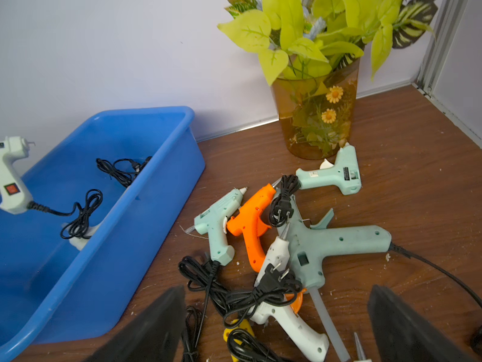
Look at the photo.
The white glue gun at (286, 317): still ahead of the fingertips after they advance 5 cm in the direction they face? Yes.
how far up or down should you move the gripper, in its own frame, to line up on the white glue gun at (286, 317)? Down by 15.9 cm.
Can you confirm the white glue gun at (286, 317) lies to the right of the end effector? Yes.
